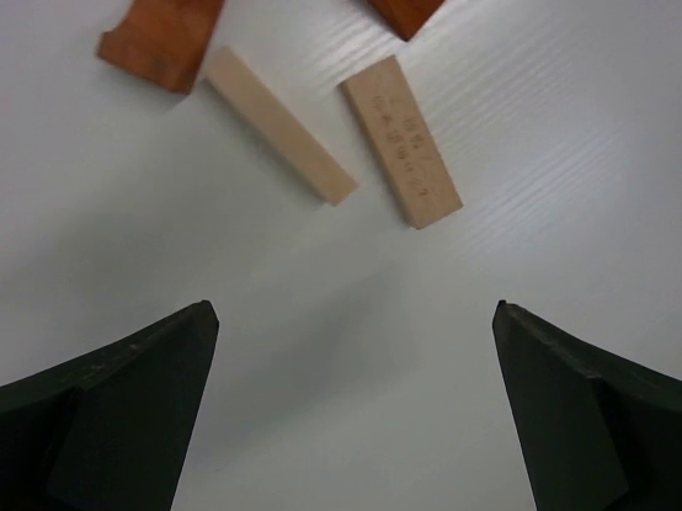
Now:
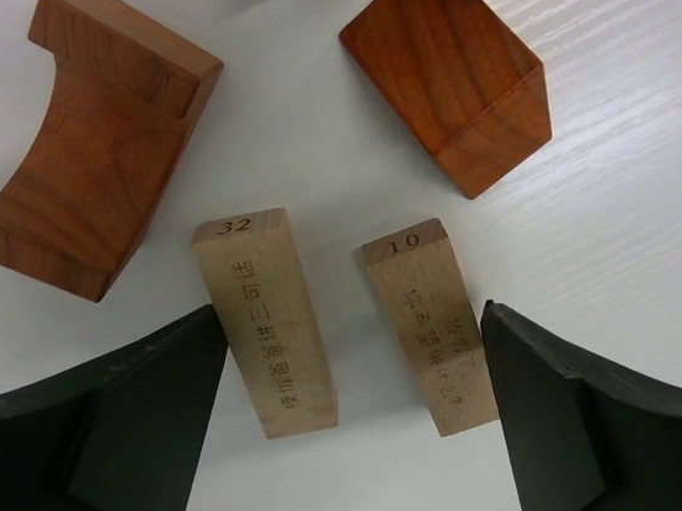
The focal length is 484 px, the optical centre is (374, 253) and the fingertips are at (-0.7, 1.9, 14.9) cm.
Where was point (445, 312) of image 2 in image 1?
[402, 113]
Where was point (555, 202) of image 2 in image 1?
[465, 40]
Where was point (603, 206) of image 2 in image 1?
[496, 41]
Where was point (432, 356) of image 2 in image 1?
[399, 152]
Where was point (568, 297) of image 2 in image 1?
[491, 116]
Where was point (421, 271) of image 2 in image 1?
[382, 80]
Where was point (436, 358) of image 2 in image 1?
[402, 154]
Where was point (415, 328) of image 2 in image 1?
[383, 127]
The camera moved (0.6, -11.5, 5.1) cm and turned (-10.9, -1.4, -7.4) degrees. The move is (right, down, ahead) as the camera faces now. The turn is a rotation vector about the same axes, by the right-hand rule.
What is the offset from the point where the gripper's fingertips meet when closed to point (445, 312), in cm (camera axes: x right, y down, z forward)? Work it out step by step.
In image 1: (402, 113)
Lens distortion: small
With the camera's turn undone = (402, 113) rotated by (10.9, 1.4, 7.4) degrees = (442, 12)
Shift in y = 12 − 312 = -300 px
Pixels from centre = 12 − 253 = -241 px
Depth = (focal length × move down − pixels from centre × move ahead) / shift = (484 × (-11.5) − (-241) × 5.1) / (-300) = (-5566 − (-1229.1)) / (-300) = -4336.9 / (-300) = 14.5 cm
Right of the camera = (x − centre x) × depth / focal length = (445 − 374) × 14.5 / 484 = 2.1 cm
Down from the camera = (y − centre y) × depth / focal length = (312 − 253) × 14.5 / 484 = 1.8 cm
From the fingertips = (right, down, depth) − fingertips = (2.1, 1.8, 14.5) − (-0.7, 1.9, 14.9) = (2.8, -0.1, -0.4) cm
Would closing now pinch that exact spot? maybe
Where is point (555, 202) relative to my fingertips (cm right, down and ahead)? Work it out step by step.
In image 1: (465, 40)
Lens distortion: small
With the camera's turn undone = (465, 40) rotated by (10.9, 1.4, 7.4) degrees = (524, -66)
Shift in y = -66 − 202 = -268 px
Pixels from centre = -66 − 253 = -319 px
Depth = (focal length × move down − pixels from centre × move ahead) / shift = (484 × (-11.5) − (-319) × 5.1) / (-268) = (-5566 − (-1626.9)) / (-268) = -3939.1 / (-268) = 14.7 cm
Right of the camera = (x − centre x) × depth / focal length = (555 − 374) × 14.7 / 484 = 5.5 cm
Down from the camera = (y − centre y) × depth / focal length = (202 − 253) × 14.7 / 484 = -1.5 cm
From the fingertips = (right, down, depth) − fingertips = (5.5, -1.5, 14.7) − (-0.7, 1.9, 14.9) = (6.2, -3.4, -0.2) cm
Would closing now pinch that exact spot? no
